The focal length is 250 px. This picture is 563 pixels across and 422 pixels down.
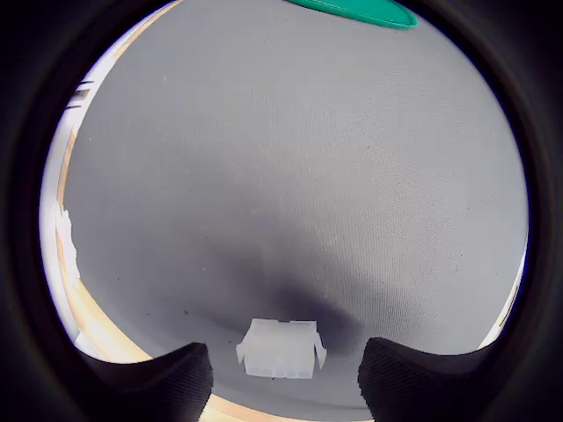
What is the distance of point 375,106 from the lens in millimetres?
69

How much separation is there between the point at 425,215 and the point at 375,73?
55 mm

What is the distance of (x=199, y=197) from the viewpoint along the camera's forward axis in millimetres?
80

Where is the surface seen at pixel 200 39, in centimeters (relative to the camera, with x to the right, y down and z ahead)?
(-3.6, -7.8, 6.7)

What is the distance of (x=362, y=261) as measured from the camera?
0.079 m

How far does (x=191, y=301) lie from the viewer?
88mm

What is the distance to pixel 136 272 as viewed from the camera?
0.292 ft

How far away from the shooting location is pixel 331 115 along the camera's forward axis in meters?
0.071

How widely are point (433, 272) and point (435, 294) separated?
0.48 inches

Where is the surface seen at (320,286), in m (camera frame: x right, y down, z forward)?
(0.012, 0.023, 0.082)

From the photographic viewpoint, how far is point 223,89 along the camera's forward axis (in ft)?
0.236

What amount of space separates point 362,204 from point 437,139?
0.137 feet

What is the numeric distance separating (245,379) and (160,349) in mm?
51

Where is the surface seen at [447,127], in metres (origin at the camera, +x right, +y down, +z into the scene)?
(0.065, -0.036, 0.067)

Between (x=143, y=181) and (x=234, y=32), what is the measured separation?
0.072 metres

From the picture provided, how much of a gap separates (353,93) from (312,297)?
0.072 meters

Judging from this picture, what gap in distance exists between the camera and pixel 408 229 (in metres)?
0.076

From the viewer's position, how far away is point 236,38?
0.066m
